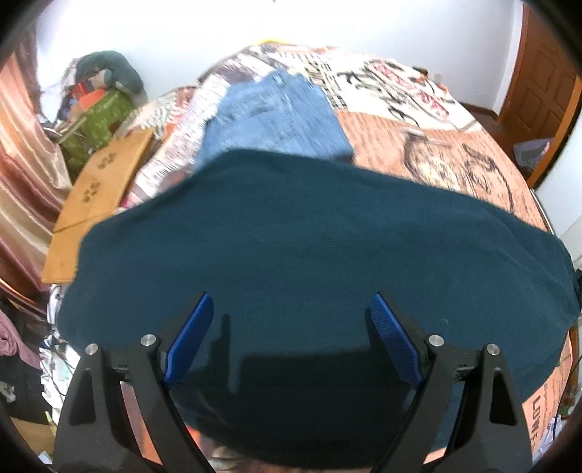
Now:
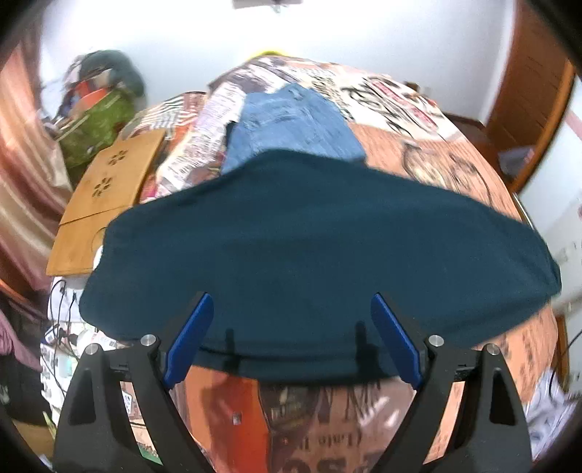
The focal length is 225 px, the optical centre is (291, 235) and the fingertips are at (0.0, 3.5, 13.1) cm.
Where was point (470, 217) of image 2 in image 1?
[485, 227]
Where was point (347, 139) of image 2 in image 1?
[329, 131]
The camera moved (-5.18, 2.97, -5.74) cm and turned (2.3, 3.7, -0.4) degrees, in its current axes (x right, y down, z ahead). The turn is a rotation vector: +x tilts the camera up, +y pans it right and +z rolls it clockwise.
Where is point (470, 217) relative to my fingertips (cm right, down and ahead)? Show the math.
In image 1: (485, 227)
Lens distortion: too large to triangulate
Estimated depth ≈ 21.3 cm
Right of the camera ≈ 22.2 cm
Down from the camera ≈ -2.2 cm
From the fingertips = (right, down, depth) - fingertips = (22.2, -2.2, 21.3) - (0.0, 3.5, 13.1) = (22.2, -5.7, 8.2) cm
If I closed now, would that point be between the fingertips? no
